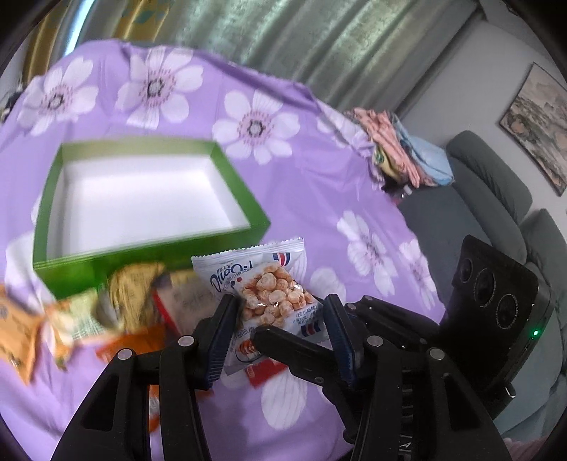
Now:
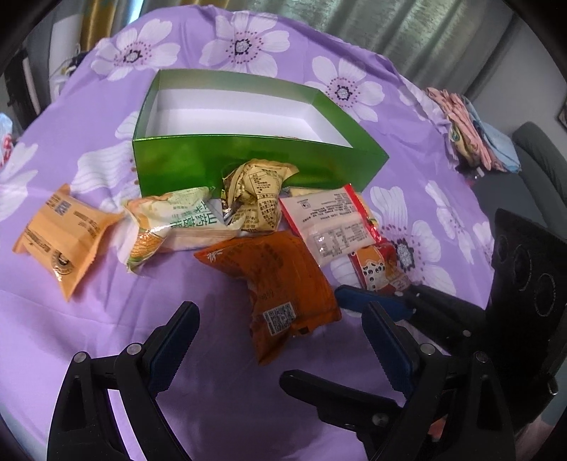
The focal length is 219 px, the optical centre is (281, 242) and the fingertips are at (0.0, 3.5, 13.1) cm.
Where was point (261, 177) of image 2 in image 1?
[129, 287]
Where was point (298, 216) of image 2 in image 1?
[171, 309]
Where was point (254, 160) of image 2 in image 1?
[125, 266]
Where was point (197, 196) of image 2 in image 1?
[87, 307]
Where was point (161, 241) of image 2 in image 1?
[71, 347]
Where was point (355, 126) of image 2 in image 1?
[244, 190]
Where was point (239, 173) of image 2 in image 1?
[115, 281]
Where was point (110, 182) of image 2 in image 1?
[32, 275]
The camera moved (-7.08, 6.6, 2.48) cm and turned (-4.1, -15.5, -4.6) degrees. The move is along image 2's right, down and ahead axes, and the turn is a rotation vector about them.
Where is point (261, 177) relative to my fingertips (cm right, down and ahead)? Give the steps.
Match in image 1: (129, 287)
Lens distortion: too large to triangulate
Depth: about 15.8 cm
Right of the camera: about -1.5 cm
Down from the camera: about -4.9 cm
From the fingertips = (right, down, depth) - fingertips = (-1.5, -4.9, 15.8) - (0.0, 3.5, 13.1) = (-1.5, -8.4, 2.7) cm
Would the fingertips close on that exact spot? no
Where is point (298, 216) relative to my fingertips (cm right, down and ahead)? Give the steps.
Match in image 1: (171, 309)
Lens distortion: too large to triangulate
Depth: about 18.6 cm
Right of the camera = (x - centre x) * depth / focal length = (298 - 281) * 18.6 / 219 = 1.4 cm
Down from the camera = (y - centre y) * depth / focal length = (216 - 242) * 18.6 / 219 = -2.2 cm
From the fingertips = (right, down, depth) - fingertips = (1.4, -2.2, 18.6) - (0.0, 3.5, 13.1) = (1.4, -5.7, 5.5) cm
Would the fingertips close on that exact spot? no
